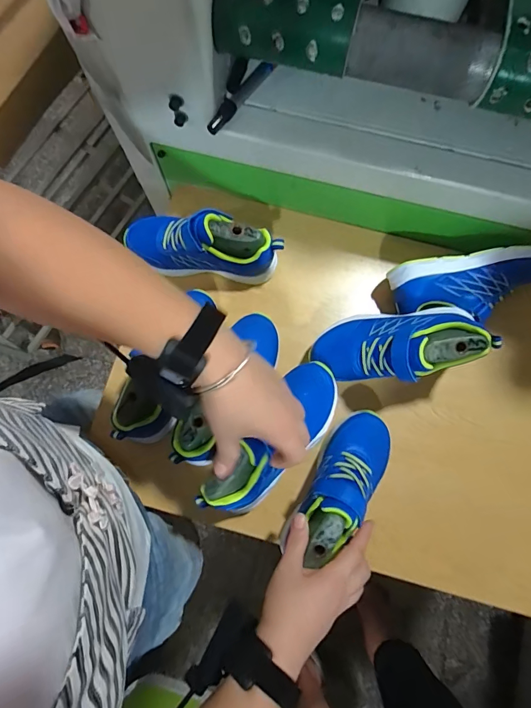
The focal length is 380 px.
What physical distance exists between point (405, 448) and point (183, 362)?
35.0cm

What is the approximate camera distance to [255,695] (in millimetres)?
328

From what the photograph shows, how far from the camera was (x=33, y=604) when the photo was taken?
0.584 ft

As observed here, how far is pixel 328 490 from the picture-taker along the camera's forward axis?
17.07 inches

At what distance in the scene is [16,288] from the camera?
0.893 feet

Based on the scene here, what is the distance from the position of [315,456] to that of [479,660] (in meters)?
1.12

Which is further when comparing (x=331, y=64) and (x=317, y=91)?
(x=317, y=91)

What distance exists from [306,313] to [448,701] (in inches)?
28.89

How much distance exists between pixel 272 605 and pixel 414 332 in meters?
0.33

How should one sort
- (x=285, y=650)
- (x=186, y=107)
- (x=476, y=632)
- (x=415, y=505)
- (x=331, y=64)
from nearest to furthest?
(x=285, y=650)
(x=331, y=64)
(x=186, y=107)
(x=415, y=505)
(x=476, y=632)

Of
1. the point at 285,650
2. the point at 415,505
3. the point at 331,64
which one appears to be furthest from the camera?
the point at 415,505

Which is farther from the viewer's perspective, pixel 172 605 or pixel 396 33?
pixel 172 605

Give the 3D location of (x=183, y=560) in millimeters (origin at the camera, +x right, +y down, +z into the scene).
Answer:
(-110, 278, 515)

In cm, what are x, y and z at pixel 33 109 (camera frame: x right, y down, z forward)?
(-49.0, -51.5, 80.7)

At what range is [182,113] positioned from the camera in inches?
17.93

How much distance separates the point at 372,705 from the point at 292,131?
5.078 feet

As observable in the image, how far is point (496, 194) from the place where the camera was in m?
0.46

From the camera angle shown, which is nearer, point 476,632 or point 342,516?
point 342,516

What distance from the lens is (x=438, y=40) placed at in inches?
14.42

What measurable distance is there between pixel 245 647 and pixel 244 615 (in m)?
0.03

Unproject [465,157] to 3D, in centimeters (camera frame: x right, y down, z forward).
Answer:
(24.8, -24.3, 47.3)

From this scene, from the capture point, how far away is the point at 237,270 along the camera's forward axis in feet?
1.75

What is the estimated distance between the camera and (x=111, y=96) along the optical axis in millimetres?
464
